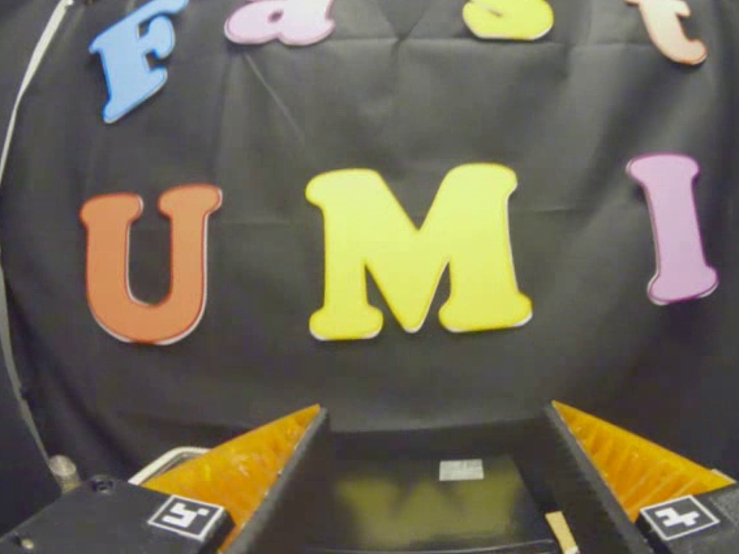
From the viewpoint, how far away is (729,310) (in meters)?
0.567

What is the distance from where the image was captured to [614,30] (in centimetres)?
62.8

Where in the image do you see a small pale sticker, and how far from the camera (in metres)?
[460,471], 0.424 metres

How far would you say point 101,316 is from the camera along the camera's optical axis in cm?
67.1

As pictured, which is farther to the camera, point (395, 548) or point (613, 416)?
point (613, 416)

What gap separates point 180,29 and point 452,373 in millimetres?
974

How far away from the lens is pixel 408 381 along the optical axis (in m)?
0.628

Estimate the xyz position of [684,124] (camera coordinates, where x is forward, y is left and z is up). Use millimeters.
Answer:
(588, -599, 335)

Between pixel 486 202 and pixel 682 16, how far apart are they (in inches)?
31.10

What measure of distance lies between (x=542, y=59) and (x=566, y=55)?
6.0 cm

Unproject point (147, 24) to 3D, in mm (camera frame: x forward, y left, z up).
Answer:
(705, 570, 652)

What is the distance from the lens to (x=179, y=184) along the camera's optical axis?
0.690 m

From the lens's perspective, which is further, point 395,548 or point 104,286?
point 104,286

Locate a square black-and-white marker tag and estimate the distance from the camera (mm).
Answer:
(187, 516), 70 mm

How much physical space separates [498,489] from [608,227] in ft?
1.653

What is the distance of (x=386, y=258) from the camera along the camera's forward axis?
2.144 ft

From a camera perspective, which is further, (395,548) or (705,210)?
(705,210)

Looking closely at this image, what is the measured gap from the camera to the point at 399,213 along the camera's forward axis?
65.9 cm

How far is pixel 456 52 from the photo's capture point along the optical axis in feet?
2.191
